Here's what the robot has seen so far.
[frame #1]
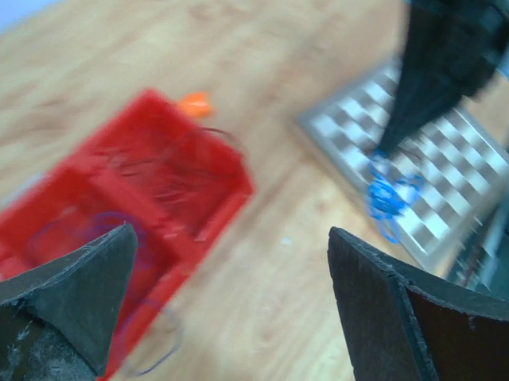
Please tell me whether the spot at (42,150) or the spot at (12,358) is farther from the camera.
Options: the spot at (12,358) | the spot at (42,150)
the spot at (42,150)
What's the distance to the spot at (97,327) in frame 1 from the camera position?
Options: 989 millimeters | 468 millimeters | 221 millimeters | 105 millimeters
105 millimeters
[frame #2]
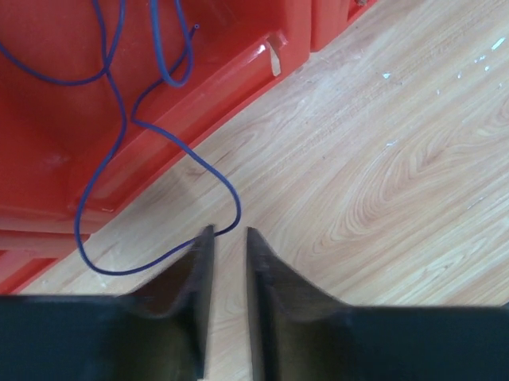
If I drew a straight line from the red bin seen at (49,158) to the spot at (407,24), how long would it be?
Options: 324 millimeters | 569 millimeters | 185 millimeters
185 millimeters
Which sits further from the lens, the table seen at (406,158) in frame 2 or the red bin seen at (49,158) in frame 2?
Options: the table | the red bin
the table
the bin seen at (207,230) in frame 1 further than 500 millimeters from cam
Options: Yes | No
No
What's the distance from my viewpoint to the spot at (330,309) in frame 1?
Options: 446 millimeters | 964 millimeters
446 millimeters
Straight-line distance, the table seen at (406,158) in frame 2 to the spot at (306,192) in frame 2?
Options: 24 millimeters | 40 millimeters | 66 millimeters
66 millimeters
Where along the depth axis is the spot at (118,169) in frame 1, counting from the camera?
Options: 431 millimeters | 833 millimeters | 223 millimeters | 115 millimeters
431 millimeters
